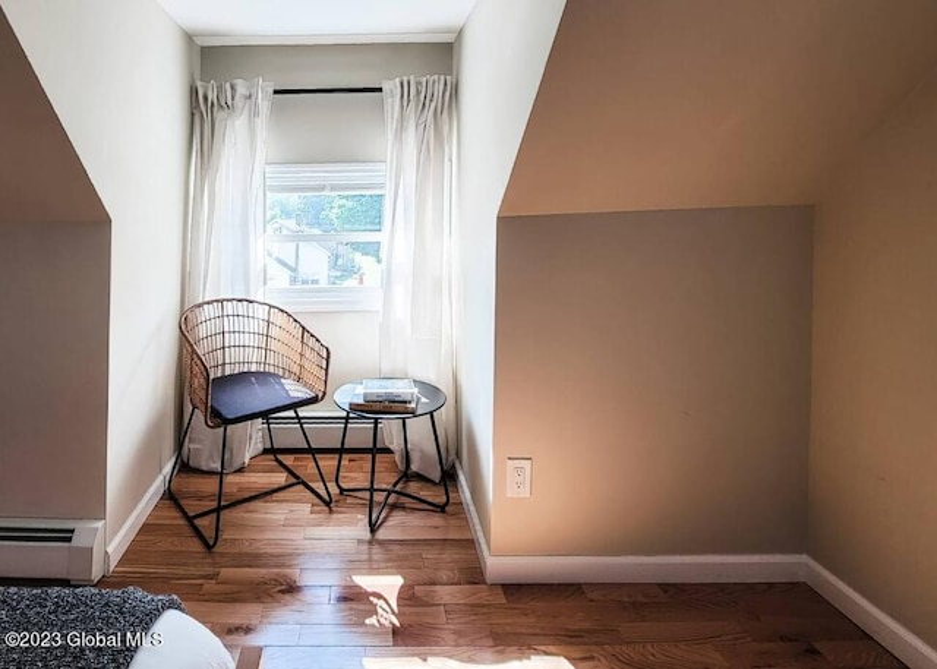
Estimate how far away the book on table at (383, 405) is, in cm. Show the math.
Endpoints: (350, 397), (417, 406)
True size ≈ 24.9 cm
Size in the image = sqrt((417 - 350)^2 + (406 - 397)^2) = 68 px
Focal length ≈ 650 px
Distance from the camera = focal length * true size / size in the image = 650 * 24.9 / 68 = 238.0 cm
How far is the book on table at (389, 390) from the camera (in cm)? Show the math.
Endpoints: (361, 390), (416, 390)
True size ≈ 20.9 cm
Size in the image = 416 - 361 = 55 px
Distance from the camera = focal length * true size / size in the image = 650 * 20.9 / 55 = 247.0 cm
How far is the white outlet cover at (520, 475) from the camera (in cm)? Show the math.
Endpoints: (519, 457), (519, 498)
True size ≈ 12.6 cm
Size in the image = 498 - 457 = 41 px
Distance from the camera = focal length * true size / size in the image = 650 * 12.6 / 41 = 199.8 cm
